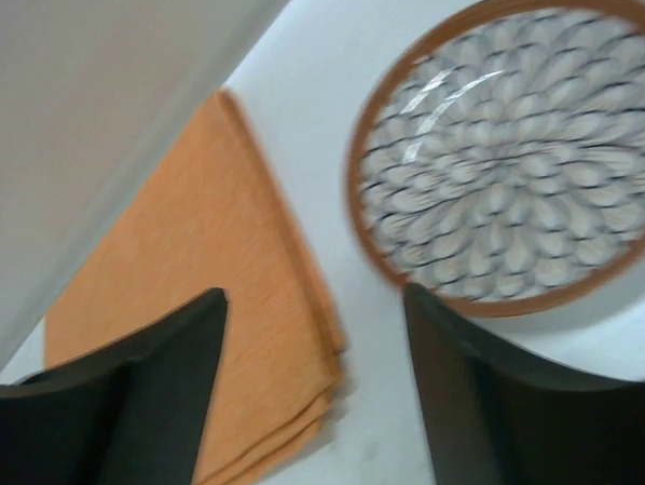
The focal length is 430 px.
The plate @ (522, 139) is it farther from camera than the mat @ (200, 270)? Write 1 for yes and 0 for no.
Answer: 0
Point (7, 102) is it farther from camera than point (551, 142)? Write 1 for yes and 0 for no.
Answer: 1
Point (420, 462) is it farther from camera than point (633, 376)? Write 1 for yes and 0 for no.
Answer: 1
